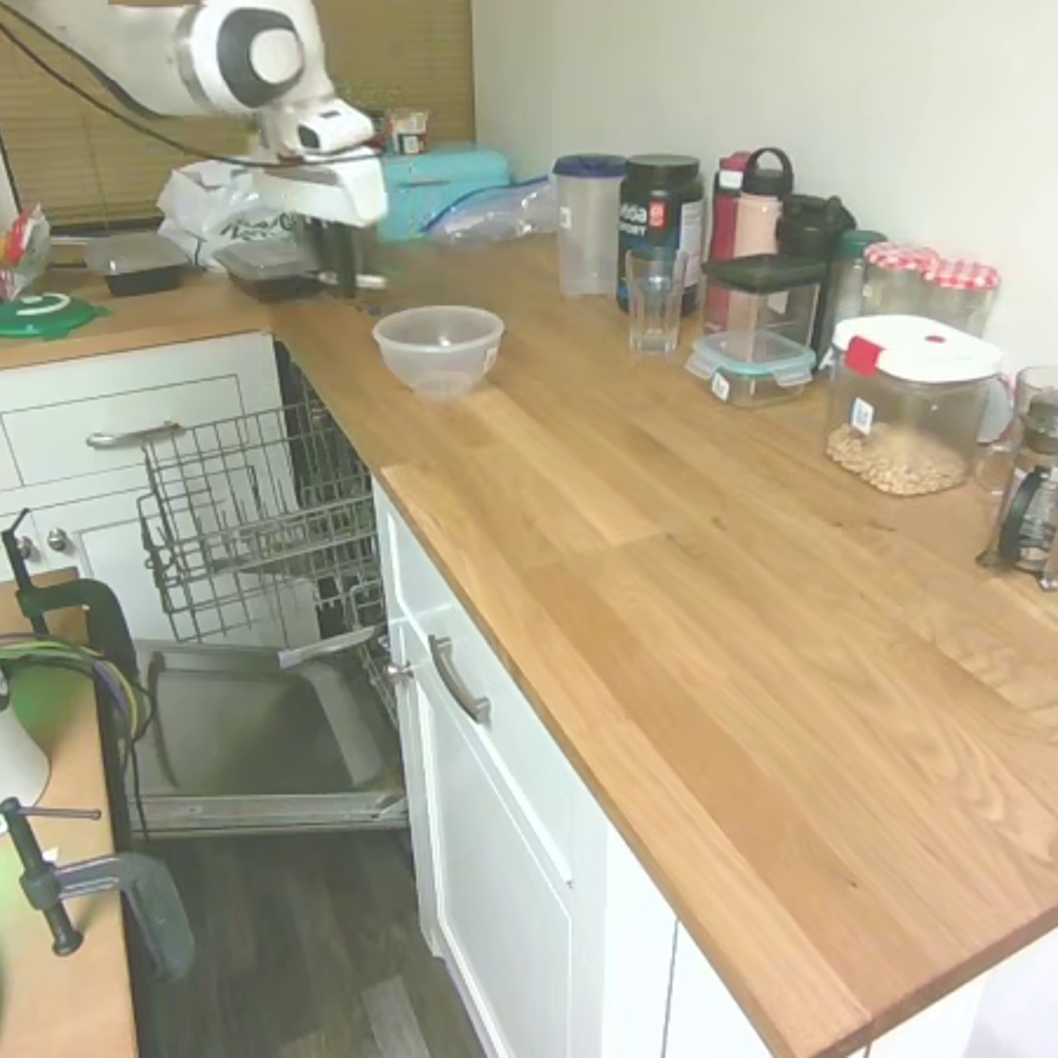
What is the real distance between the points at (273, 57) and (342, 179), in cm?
13.1
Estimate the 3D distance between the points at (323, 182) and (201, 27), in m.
0.191
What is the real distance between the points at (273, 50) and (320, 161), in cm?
11.7
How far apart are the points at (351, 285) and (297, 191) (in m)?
0.120
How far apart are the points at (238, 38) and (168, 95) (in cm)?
9.9
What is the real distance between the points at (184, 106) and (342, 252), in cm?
22.5
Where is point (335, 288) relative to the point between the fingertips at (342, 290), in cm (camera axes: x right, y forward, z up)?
-0.7, -0.7, 0.1
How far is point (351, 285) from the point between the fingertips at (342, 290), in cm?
1.4
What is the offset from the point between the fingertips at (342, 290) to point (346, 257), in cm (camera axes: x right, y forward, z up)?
1.2, -2.9, 3.2
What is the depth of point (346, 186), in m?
0.944
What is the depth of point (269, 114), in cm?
93.7
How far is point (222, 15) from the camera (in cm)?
81.7
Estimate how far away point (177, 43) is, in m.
0.829
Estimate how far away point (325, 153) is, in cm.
93.5
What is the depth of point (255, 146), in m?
1.027
